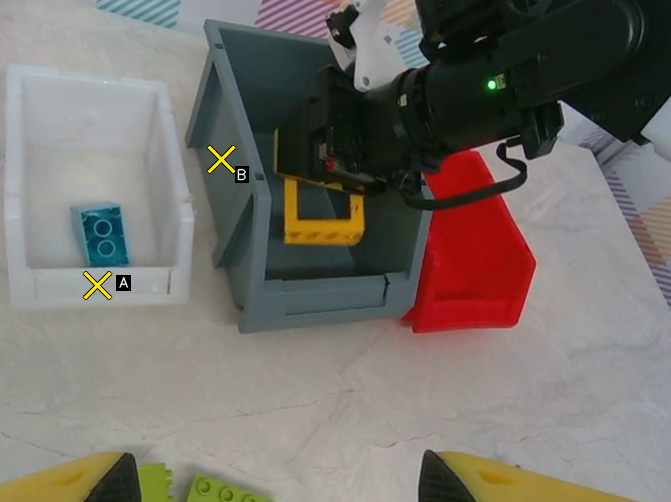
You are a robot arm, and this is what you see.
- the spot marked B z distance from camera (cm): 42.1
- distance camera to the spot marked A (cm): 34.9
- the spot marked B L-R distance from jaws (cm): left 4.5
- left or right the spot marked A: left
